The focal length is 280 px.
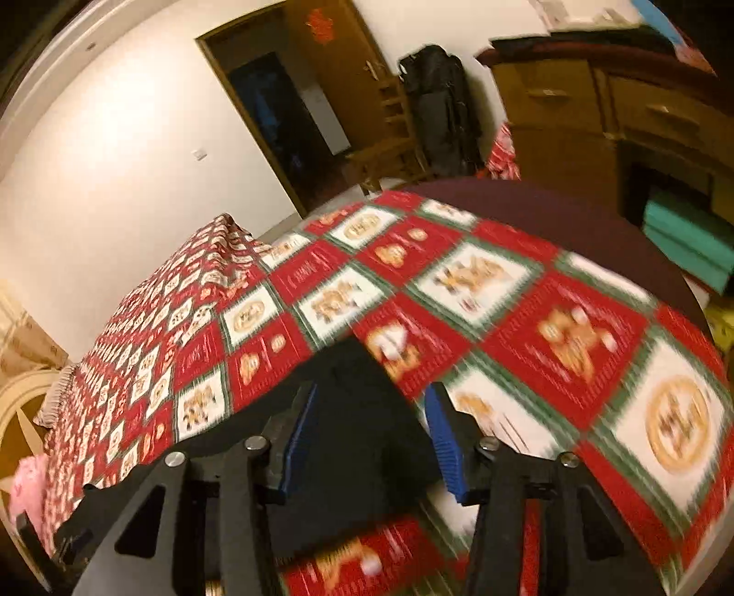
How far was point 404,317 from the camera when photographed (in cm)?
23.2

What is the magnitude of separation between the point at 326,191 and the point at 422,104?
1676 mm

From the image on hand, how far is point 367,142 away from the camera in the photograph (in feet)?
6.859

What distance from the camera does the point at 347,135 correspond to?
7.585 feet

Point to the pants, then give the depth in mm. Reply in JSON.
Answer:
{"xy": [363, 413], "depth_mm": 175}

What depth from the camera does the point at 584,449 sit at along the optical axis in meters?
0.103

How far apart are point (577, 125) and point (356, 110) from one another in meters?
2.011

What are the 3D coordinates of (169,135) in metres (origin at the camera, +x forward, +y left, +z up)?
(1.472, 1.612, 1.435)

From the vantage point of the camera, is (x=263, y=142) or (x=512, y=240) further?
(x=263, y=142)

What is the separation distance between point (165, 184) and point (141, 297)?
1284 millimetres

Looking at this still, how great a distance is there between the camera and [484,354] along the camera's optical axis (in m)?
0.177

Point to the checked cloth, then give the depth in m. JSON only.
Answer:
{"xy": [574, 330], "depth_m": 0.152}

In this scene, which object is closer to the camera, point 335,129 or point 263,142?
point 263,142

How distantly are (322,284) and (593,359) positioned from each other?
10.97 inches

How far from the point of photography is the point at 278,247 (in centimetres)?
43.8

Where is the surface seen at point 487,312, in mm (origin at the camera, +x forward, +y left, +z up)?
(198, -87, 2)

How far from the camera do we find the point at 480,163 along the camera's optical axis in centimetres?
127.5

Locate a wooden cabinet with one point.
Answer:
(574, 110)

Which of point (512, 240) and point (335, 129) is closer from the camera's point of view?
point (512, 240)

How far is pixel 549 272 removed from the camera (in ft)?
0.629

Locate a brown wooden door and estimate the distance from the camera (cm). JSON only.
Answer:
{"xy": [340, 83], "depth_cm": 173.8}

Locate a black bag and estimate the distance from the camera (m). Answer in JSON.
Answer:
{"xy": [441, 110], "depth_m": 1.141}
